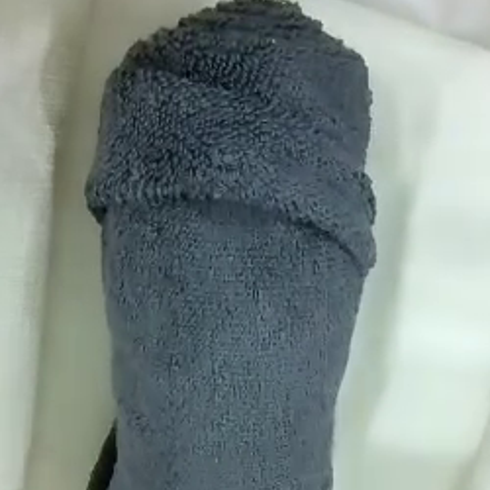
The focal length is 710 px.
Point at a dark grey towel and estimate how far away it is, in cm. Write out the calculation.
Position in the image: (226, 318)
Edges: (108, 321), (353, 328)
Size in the image = √((353 - 108)² + (328 - 321)²) = 245 px
Real size ≈ 6.8 cm
Distance = focal length · real size / size in the image = 710 · 6.8 / 245 = 19.7 cm
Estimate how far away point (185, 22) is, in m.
0.17
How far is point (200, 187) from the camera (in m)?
0.17
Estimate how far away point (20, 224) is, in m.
0.20
